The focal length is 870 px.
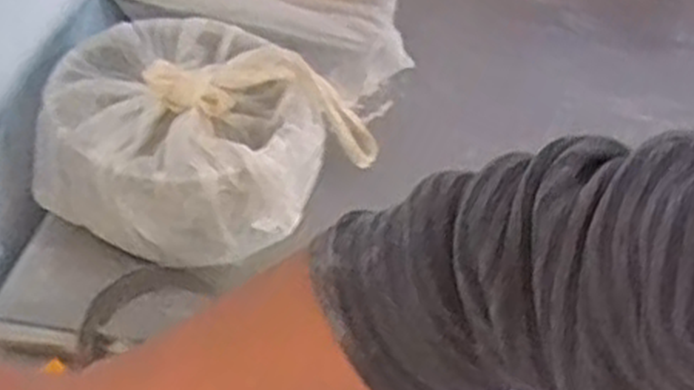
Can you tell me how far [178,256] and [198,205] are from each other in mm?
79

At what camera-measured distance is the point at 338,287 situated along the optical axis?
38.3 cm

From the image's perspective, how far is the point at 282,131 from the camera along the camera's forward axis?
27.77 inches

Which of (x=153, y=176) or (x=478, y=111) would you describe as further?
(x=478, y=111)

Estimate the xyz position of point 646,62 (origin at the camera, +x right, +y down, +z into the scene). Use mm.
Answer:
(396, -176, 1134)

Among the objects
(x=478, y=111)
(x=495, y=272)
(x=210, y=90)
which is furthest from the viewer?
(x=478, y=111)

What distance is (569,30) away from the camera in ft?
3.69

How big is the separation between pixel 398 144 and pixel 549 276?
63.5cm

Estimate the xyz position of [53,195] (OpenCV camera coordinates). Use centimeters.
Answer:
(-23.7, 0.0, 73.0)

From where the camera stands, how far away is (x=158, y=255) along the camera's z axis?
29.40 inches

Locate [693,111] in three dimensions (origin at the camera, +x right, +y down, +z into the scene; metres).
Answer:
(0.467, -0.113, 1.152)

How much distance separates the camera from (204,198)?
686mm

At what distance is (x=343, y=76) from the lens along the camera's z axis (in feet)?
2.84

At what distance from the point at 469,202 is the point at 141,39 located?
50.1 cm

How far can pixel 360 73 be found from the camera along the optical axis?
0.86 m

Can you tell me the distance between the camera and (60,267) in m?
0.76

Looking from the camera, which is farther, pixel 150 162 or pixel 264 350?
pixel 150 162

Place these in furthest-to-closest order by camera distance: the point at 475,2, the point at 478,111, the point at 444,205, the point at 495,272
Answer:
the point at 475,2
the point at 478,111
the point at 444,205
the point at 495,272

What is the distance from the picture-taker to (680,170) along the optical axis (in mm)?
298

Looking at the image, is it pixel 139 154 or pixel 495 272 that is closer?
pixel 495 272

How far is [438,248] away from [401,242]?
20 millimetres

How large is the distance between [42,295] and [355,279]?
1.457ft

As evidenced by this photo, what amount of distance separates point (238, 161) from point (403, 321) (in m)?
0.34
